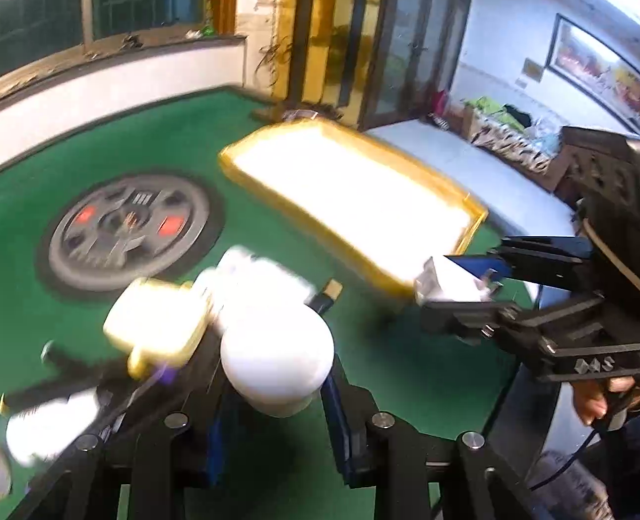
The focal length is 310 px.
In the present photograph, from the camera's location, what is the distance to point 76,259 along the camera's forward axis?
24.5 cm

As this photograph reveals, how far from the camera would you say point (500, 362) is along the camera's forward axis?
256 millimetres

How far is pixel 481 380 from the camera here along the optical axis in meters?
0.239

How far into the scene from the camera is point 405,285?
264 millimetres

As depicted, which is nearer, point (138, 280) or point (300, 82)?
point (138, 280)

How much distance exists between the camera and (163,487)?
0.043m

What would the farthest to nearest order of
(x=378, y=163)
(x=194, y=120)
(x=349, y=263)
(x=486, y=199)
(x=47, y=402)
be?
(x=486, y=199) > (x=194, y=120) > (x=378, y=163) > (x=349, y=263) > (x=47, y=402)

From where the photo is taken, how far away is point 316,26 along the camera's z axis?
1.274 meters

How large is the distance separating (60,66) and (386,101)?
2.800 m

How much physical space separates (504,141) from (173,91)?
360.8 centimetres

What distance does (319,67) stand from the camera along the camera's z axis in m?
1.406

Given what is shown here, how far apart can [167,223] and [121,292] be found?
0.332 feet

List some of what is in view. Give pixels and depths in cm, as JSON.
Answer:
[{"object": "white bottle", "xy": [276, 359], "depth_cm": 9.4}, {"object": "tray", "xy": [472, 206], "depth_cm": 35.4}]

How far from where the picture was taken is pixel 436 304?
177 mm

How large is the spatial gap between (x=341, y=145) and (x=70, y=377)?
436 mm

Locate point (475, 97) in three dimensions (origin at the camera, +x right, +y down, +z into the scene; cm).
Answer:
(233.2, -236.3, 359.4)

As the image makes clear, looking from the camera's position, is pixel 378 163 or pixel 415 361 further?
pixel 378 163

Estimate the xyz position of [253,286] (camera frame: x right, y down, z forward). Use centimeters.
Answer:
(-5.1, 2.0, 23.3)
